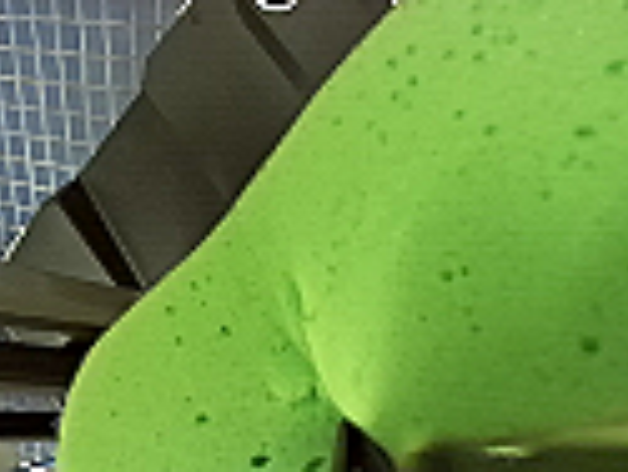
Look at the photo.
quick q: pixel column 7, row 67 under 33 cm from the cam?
No
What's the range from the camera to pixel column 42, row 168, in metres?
Roughly 0.86 m
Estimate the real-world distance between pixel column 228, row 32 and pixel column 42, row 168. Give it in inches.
Roughly 26 in
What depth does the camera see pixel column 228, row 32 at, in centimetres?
Roughly 38 cm
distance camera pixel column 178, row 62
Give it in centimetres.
Roughly 41 cm
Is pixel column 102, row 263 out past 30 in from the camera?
No
